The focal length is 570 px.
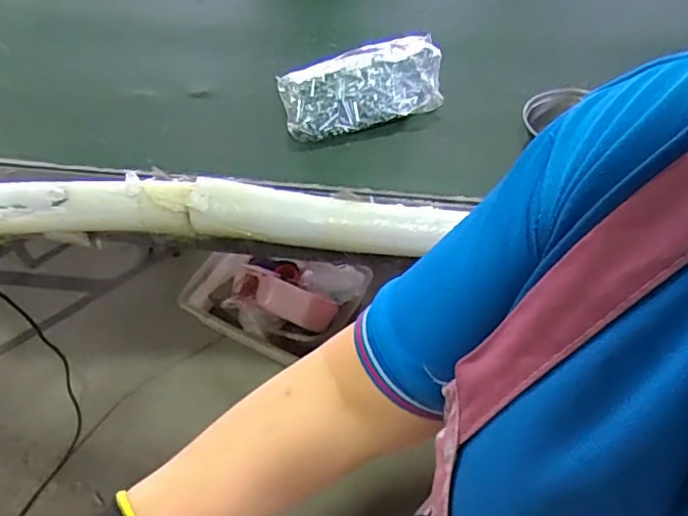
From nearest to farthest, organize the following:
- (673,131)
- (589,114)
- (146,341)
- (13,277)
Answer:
(673,131) → (589,114) → (146,341) → (13,277)

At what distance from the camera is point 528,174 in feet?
0.910

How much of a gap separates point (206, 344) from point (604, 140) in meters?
1.692

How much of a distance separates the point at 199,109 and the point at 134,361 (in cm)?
96.4

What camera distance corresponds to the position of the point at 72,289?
6.736 ft

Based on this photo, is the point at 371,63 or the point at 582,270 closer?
the point at 582,270

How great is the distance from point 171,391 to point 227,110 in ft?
3.141

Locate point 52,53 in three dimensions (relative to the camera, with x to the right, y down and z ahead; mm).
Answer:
(-585, -410, 1147)

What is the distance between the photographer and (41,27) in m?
1.124

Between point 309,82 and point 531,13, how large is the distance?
0.678m

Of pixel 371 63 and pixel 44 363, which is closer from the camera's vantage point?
pixel 371 63

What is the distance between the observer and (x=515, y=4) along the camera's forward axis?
133.0cm

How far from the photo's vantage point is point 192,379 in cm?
171.8

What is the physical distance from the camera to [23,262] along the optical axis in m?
1.958

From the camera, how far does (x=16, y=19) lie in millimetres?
1126

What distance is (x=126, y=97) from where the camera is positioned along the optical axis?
1.032m

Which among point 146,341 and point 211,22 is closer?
point 211,22

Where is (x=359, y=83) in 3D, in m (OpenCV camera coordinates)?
(0.026, -0.290, 0.949)

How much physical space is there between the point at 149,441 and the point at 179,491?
1358 millimetres

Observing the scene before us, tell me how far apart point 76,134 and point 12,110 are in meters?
0.116

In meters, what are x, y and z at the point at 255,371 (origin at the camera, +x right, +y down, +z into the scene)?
(-0.271, 0.346, 1.747)

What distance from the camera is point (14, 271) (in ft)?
6.462

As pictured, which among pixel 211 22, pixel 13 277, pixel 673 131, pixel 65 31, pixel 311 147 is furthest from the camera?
pixel 13 277
